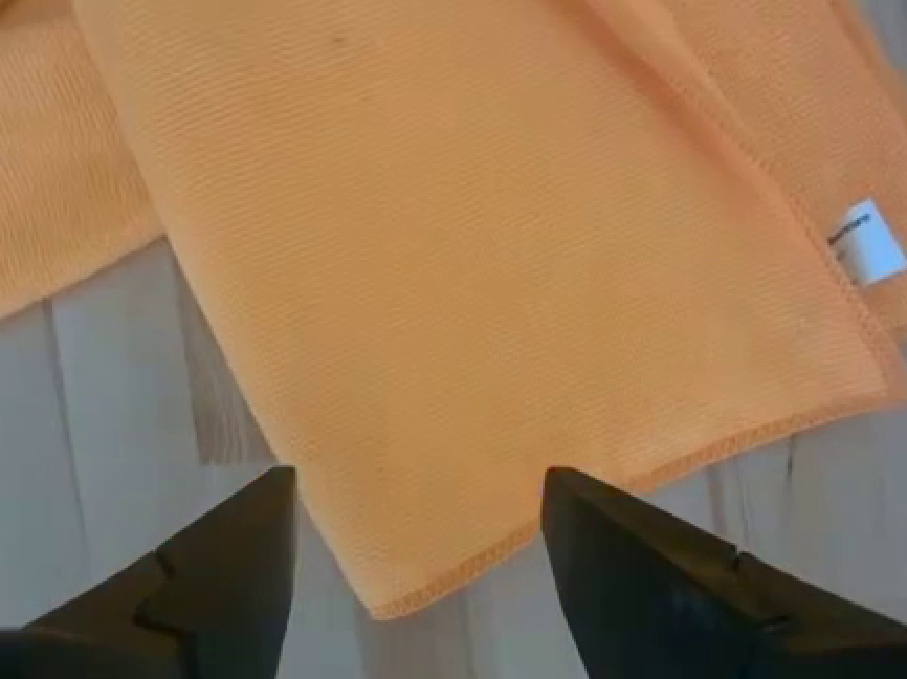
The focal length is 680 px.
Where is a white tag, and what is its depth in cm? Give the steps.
Position in the image: (868, 252)
Edges: (846, 215), (884, 278)
Apparent size = √((884 − 846)² + (278 − 215)²) = 74 px
Physical size ≈ 2.1 cm
Depth = focal length × physical size ÷ apparent size = 680 × 2.1 ÷ 74 = 19.3 cm
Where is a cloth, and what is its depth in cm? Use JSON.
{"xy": [495, 210], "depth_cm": 19.6}
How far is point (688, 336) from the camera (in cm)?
19.4
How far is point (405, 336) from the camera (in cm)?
19.7
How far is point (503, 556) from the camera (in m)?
0.199
